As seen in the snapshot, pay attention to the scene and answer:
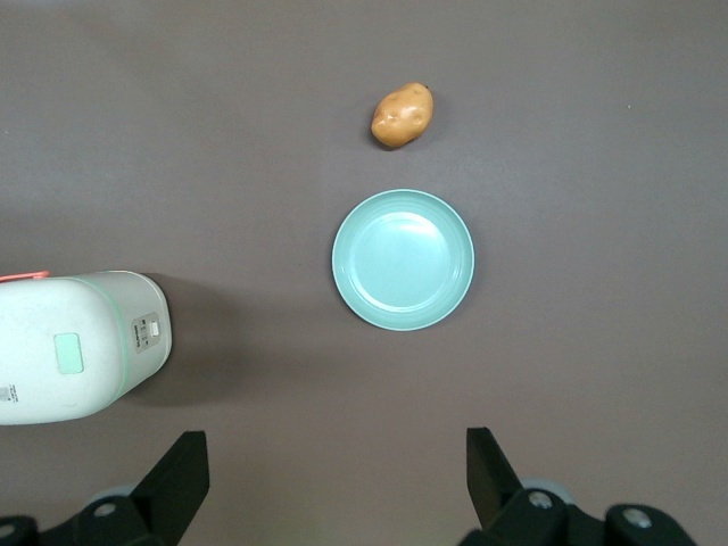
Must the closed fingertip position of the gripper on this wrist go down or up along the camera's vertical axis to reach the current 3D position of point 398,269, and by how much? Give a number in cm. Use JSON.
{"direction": "up", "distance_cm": 6.0}

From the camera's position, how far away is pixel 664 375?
64.4 cm

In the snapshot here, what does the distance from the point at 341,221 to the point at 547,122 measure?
0.323 meters

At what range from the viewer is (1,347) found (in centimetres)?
46.6

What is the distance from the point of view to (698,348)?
0.640 meters

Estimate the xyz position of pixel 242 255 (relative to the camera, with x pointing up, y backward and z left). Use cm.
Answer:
(2.7, -63.7, 18.3)

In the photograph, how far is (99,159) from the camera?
0.629 meters

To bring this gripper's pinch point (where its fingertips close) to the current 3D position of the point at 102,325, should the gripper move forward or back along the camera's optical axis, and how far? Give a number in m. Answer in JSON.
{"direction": "forward", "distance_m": 0.324}

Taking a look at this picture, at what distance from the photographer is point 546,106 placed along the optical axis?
615 millimetres

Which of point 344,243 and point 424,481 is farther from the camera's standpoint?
point 424,481

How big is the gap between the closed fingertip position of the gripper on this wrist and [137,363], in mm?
469

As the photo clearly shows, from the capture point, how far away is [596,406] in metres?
0.648

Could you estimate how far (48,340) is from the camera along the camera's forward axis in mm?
466

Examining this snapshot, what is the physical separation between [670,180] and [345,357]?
533 mm

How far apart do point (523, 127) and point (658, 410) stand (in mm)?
463

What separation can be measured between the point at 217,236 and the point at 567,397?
56.7 centimetres

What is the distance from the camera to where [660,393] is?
0.646 meters

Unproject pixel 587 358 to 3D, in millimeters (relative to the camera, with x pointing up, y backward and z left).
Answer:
(-126, -643, -322)

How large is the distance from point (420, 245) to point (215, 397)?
14.92 inches

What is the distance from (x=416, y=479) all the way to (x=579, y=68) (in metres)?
0.642

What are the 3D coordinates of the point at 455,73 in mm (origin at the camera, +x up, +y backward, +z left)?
(282, -613, -121)

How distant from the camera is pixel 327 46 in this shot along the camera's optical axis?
2.009 feet

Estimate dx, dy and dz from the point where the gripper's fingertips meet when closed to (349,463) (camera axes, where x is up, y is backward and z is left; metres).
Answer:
(-0.233, -0.505, 0.019)
